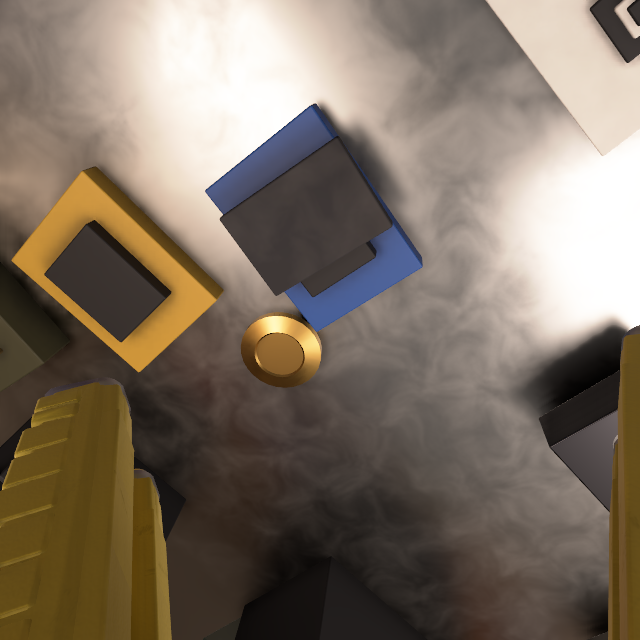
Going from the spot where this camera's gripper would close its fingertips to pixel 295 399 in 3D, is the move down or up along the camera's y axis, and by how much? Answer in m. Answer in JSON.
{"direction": "down", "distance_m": 0.066}

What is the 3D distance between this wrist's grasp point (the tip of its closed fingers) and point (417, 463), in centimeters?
54.2

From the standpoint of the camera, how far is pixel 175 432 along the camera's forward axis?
2.250ft

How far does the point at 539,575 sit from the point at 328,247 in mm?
531

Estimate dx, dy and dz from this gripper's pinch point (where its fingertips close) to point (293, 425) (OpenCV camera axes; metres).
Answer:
(-0.044, 0.100, 0.512)

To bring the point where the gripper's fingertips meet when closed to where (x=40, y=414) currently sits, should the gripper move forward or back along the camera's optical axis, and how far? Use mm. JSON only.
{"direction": "back", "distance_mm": 18}

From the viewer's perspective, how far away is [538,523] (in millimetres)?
669

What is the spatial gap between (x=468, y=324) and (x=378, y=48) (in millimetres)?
280

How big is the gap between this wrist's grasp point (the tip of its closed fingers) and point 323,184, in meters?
0.353

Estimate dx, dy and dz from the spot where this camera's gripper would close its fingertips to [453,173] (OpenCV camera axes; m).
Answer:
(0.112, -0.164, 0.361)

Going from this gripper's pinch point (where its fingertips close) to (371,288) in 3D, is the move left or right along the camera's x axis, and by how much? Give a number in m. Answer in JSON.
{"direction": "right", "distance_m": 0.038}

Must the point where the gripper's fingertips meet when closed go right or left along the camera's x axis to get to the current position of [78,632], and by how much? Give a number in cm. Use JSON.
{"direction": "left", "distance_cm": 4.4}

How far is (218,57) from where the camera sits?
19.28 inches

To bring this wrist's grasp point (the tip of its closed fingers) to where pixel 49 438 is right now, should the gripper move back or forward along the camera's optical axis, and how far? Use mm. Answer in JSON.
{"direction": "back", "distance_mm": 28}

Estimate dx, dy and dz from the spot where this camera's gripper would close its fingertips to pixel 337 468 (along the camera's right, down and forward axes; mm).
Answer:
(9, 157, 531)

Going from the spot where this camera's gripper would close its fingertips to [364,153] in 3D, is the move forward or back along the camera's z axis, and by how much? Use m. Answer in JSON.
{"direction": "forward", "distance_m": 0.364}

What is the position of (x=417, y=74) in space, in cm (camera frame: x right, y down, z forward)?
(8.5, -21.4, 47.4)

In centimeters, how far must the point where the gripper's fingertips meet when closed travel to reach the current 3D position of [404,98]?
41.2

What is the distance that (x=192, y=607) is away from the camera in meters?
0.831

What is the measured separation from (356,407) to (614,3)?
1.469ft
